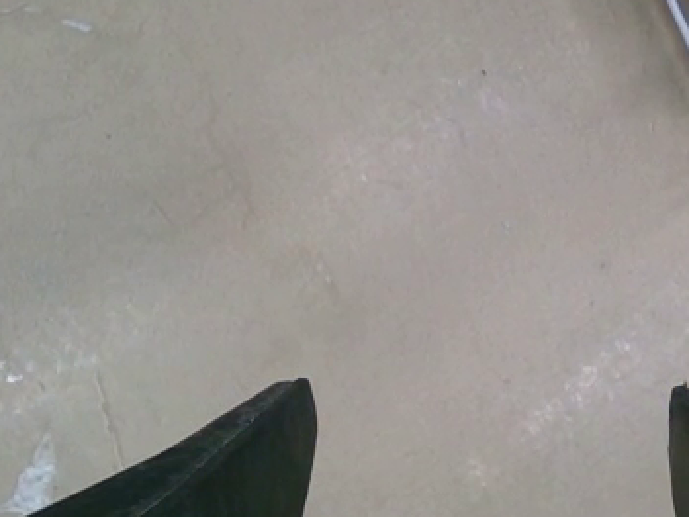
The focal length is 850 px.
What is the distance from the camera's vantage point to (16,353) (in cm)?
32.0

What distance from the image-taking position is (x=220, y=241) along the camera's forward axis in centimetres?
32.3

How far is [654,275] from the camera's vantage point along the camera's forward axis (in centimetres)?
33.7

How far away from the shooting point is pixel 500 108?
32.7 centimetres

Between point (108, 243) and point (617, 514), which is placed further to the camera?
point (617, 514)

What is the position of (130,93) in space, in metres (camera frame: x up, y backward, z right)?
(0.058, -0.317, -0.072)

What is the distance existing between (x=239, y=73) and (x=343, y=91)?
0.04 metres

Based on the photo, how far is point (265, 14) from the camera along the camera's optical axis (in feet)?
1.04

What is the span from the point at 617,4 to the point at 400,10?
89 millimetres

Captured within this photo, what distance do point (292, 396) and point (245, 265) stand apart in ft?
0.61

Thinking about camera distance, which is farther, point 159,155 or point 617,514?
point 617,514

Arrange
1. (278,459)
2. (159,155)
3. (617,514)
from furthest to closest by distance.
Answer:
(617,514) > (159,155) > (278,459)

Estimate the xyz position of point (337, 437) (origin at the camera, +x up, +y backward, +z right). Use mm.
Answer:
(-68, -331, -1)

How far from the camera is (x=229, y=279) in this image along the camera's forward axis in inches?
12.76

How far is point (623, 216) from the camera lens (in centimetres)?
33.4

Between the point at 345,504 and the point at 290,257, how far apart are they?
0.319ft

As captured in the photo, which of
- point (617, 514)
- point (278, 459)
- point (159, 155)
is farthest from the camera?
point (617, 514)

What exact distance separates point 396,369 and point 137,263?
101 mm

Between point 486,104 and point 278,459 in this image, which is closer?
point 278,459

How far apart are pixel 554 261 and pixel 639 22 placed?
0.342ft

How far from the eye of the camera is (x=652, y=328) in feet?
1.11

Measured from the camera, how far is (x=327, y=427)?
330 mm

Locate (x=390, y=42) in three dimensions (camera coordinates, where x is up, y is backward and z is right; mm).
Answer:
(82, -323, 18)
